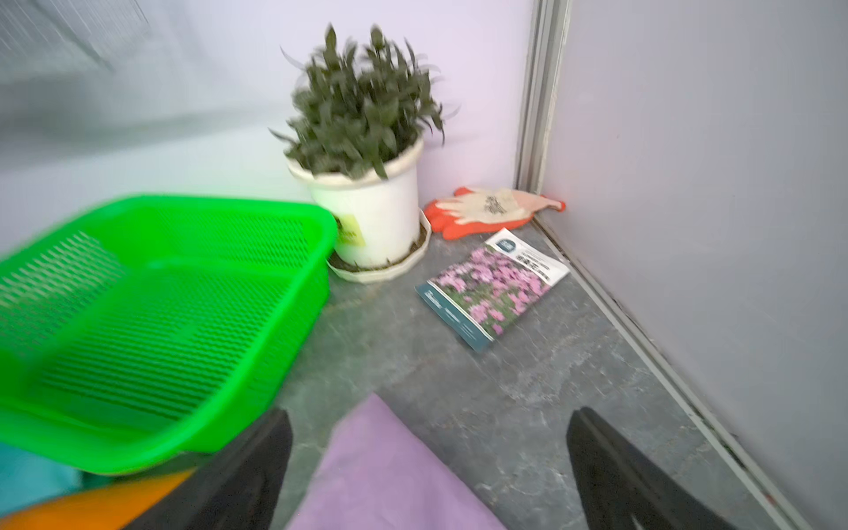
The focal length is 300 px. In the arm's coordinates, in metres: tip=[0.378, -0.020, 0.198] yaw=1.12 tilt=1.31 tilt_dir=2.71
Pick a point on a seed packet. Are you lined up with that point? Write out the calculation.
Seed packet: pixel (493, 289)
Where the gripper would land if lowered straight down: below the image
Offset right in the image ≈ 0.067 m
Offset up in the image ≈ 0.212 m
Image right, in the arm's axes = (cos(yaw), sin(yaw)) = (cos(1.12), sin(1.12)) = (0.436, 0.900)
Image up, in the arm's axes = (-sin(yaw), cos(yaw)) = (-0.900, 0.436)
Move = offset right × image right + offset up × image up = 0.067 × (0.436, 0.900) + 0.212 × (-0.900, 0.436) = (-0.162, 0.153) m
New position = tip + move = (0.378, -0.020) + (-0.162, 0.153) = (0.216, 0.133) m
Distance to move = √((-0.162)² + 0.153²) = 0.223 m
Lined up (within 0.02 m)? 0.223 ≥ 0.02, so no
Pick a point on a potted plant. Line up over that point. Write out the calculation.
Potted plant: pixel (367, 137)
Where the gripper would land if lowered straight down: below the image
Offset right in the image ≈ -0.059 m
Offset up in the image ≈ 0.260 m
Image right, in the arm's axes = (cos(yaw), sin(yaw)) = (cos(1.12), sin(1.12)) = (0.436, 0.900)
Image up, in the arm's axes = (-sin(yaw), cos(yaw)) = (-0.900, 0.436)
Move = offset right × image right + offset up × image up = -0.059 × (0.436, 0.900) + 0.260 × (-0.900, 0.436) = (-0.260, 0.060) m
New position = tip + move = (0.378, -0.020) + (-0.260, 0.060) = (0.118, 0.040) m
Distance to move = √((-0.260)² + 0.060²) = 0.267 m
Lined up to begin with (within 0.02 m)? 0.267 ≥ 0.02, so no
